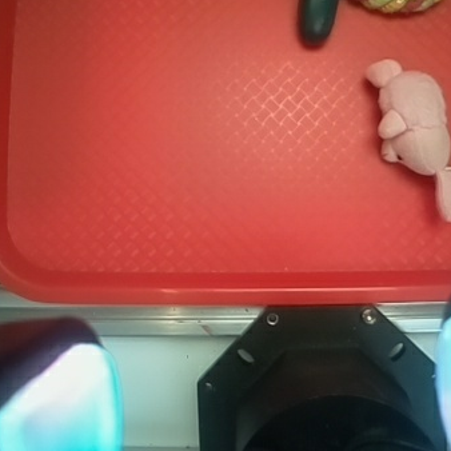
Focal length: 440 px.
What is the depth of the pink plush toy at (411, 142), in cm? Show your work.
True size ≈ 4.2 cm
Opposite edges: (380, 152), (449, 131)
Apparent size = √((449 − 380)² + (152 − 131)²) = 72 px
Depth = focal length × true size ÷ apparent size = 440 × 4.2 ÷ 72 = 25.7 cm
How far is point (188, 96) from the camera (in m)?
0.29
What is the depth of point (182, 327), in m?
0.28
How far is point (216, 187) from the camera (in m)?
0.28
